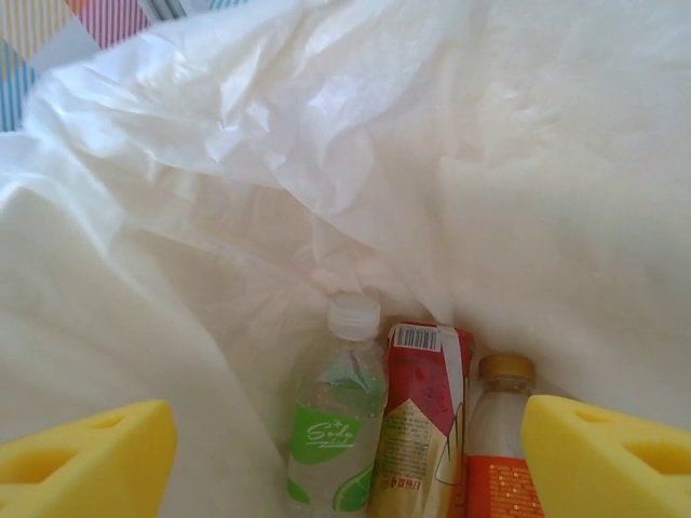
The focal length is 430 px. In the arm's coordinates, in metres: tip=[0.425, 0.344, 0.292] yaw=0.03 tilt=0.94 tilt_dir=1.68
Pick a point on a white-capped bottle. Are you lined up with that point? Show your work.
White-capped bottle: pixel (341, 398)
Spot straight below the gripper: (384, 457)
Offset right in the image ≈ -0.023 m
Offset up in the image ≈ 0.032 m
Image right, in the arm's axes = (cos(yaw), sin(yaw)) = (cos(0.03), sin(0.03)) = (1.000, 0.030)
Image up, in the arm's axes = (-sin(yaw), cos(yaw)) = (-0.030, 1.000)
Move = offset right × image right + offset up × image up = -0.023 × (1.000, 0.030) + 0.032 × (-0.030, 1.000) = (-0.024, 0.031) m
Goal = tip + move = (0.425, 0.344) + (-0.024, 0.031) = (0.401, 0.375) m
Distance to move = √((-0.024)² + 0.031²) = 0.039 m
Lined up (within 0.02 m)? 0.039 ≥ 0.02, so no
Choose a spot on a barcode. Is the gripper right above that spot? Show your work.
Barcode: pixel (411, 337)
Spot straight below the gripper: (384, 457)
Offset right in the image ≈ 0.023 m
Offset up in the image ≈ 0.079 m
Image right, in the arm's axes = (cos(yaw), sin(yaw)) = (cos(0.03), sin(0.03)) = (1.000, 0.030)
Image up, in the arm's axes = (-sin(yaw), cos(yaw)) = (-0.030, 1.000)
Move = offset right × image right + offset up × image up = 0.023 × (1.000, 0.030) + 0.079 × (-0.030, 1.000) = (0.021, 0.080) m
Goal = tip + move = (0.425, 0.344) + (0.021, 0.080) = (0.446, 0.424) m
Distance to move = √(0.021² + 0.080²) = 0.083 m
Lined up (within 0.02 m)? 0.083 ≥ 0.02, so no
